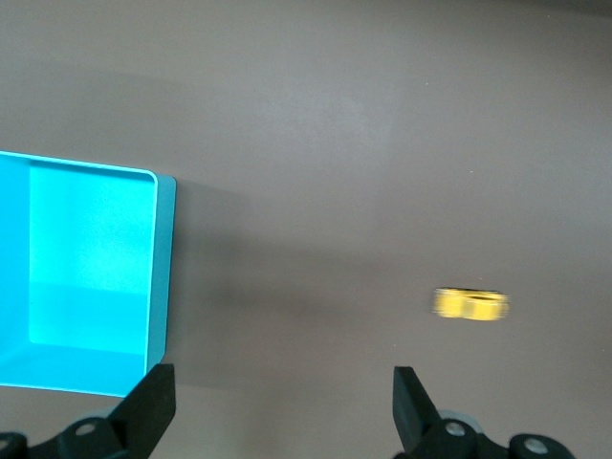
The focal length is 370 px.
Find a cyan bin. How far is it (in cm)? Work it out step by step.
Position in the image: (86, 227)
Opposite edges: (73, 390), (88, 163)
Size in pixels = √((88 - 73)² + (390 - 163)²) = 227 px
True size ≈ 33.5 cm
Depth = focal length · true size / size in pixels = 370 · 33.5 / 227 = 54.6 cm
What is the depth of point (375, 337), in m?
0.623
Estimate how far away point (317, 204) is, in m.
0.586
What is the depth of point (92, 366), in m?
0.568
